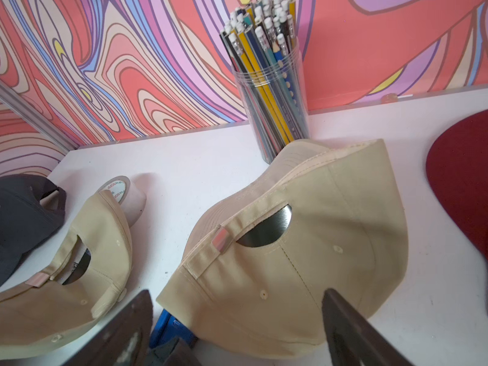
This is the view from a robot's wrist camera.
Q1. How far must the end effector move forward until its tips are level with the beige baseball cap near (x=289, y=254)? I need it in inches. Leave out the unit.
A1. 4.3

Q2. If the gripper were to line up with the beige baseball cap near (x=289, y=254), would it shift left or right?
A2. right

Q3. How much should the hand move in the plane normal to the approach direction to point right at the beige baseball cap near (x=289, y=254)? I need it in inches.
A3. right 2.2 and down 3.2

